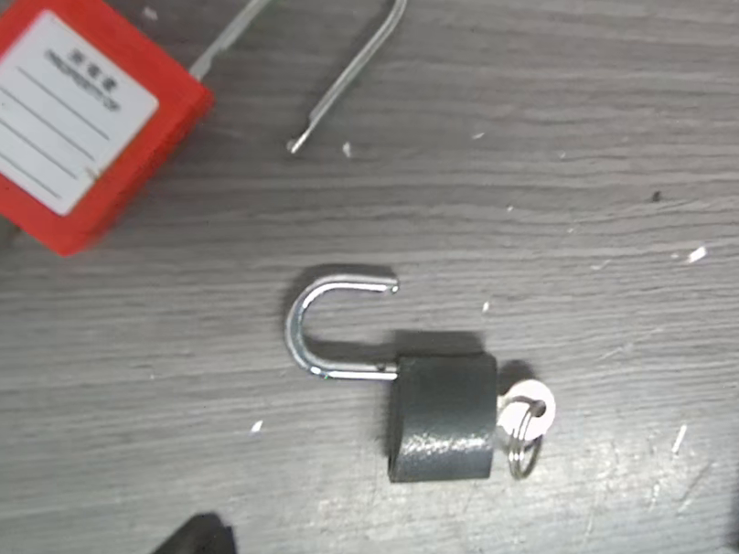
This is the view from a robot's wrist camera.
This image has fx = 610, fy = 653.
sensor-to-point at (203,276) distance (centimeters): 17.0
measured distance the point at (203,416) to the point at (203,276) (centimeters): 3.5
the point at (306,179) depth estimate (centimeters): 16.8
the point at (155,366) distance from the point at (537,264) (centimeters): 10.6
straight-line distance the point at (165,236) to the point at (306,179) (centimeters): 3.7
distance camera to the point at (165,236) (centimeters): 16.8
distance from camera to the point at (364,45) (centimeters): 16.3
